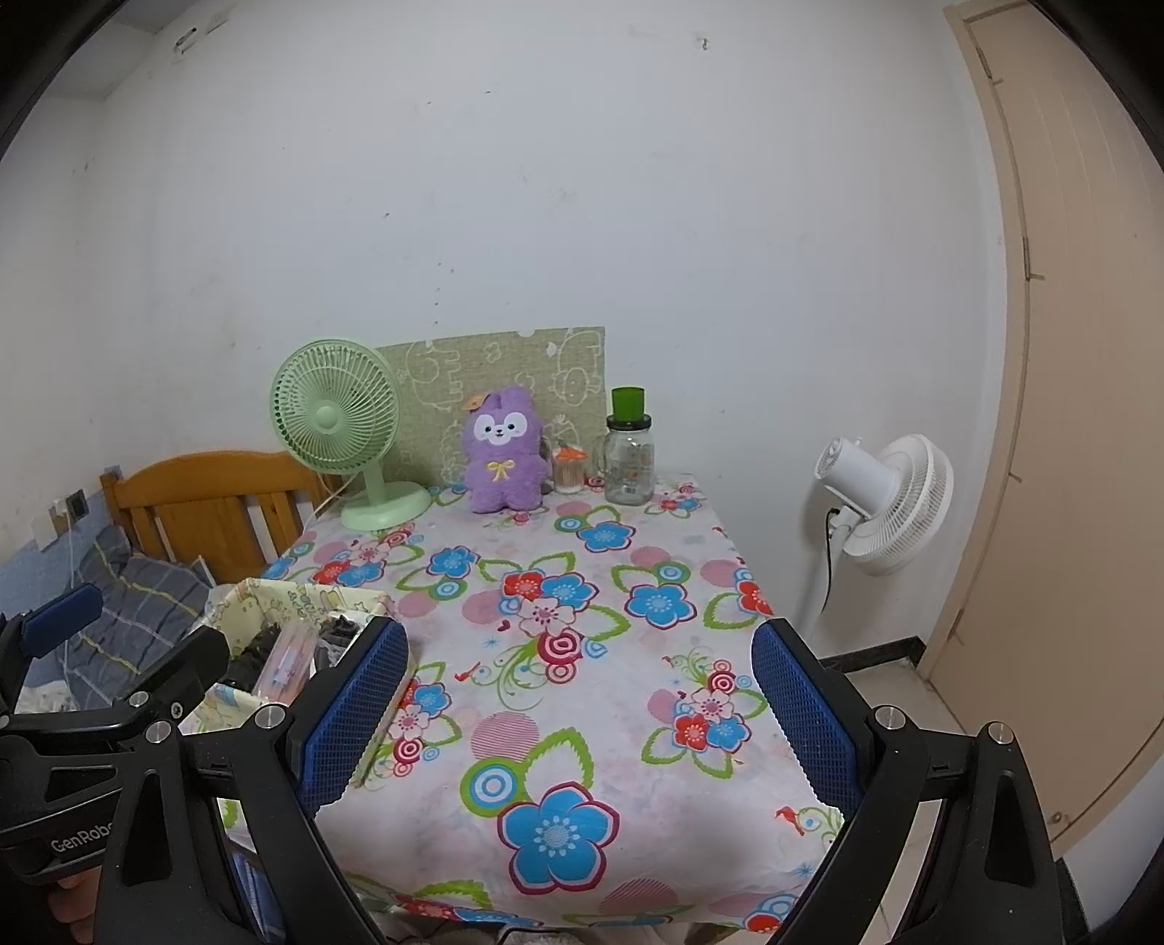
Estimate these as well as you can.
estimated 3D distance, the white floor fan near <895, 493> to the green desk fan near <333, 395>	95 cm.
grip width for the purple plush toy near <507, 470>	12 cm.
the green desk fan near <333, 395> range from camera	57 cm.
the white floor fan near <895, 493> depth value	67 cm.
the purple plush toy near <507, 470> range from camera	72 cm.
